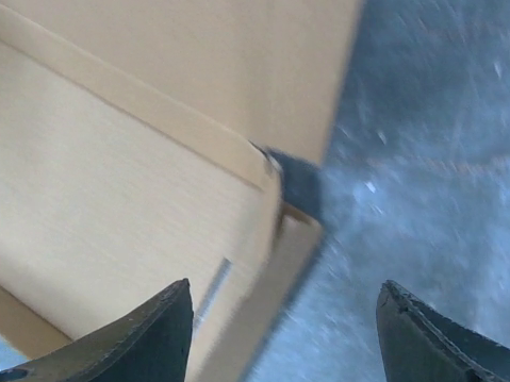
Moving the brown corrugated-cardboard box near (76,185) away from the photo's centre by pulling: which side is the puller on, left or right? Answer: Left
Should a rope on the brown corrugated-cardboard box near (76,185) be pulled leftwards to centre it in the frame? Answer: No
